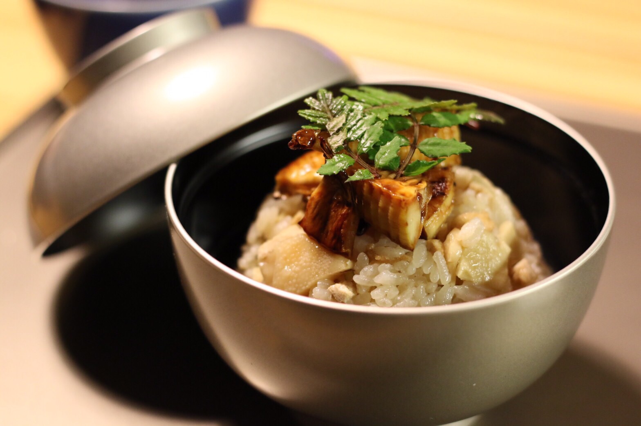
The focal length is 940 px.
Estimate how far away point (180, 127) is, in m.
0.278
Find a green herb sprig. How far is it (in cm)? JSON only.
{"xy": [382, 128], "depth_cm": 25.7}
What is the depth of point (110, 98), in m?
0.291
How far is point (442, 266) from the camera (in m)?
0.252
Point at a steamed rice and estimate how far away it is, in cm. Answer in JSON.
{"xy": [433, 263], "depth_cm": 25.3}
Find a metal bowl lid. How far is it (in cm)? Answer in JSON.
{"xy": [168, 115], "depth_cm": 28.0}
